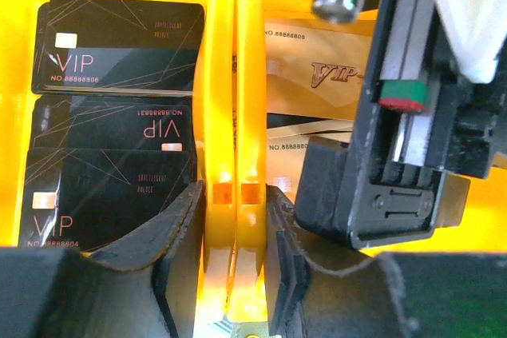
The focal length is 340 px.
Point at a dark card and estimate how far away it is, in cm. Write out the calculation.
Position in the image: (77, 121)
Endpoints: (111, 148), (112, 97)
Span in pixels = √((112 − 111)² + (148 − 97)²) = 51 px
Actual span ≈ 2.8 cm
Depth = focal length × actual span / span in pixels = 340 × 2.8 / 51 = 18.7 cm
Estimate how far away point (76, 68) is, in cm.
18.8
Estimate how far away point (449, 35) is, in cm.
7.1
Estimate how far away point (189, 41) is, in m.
0.194
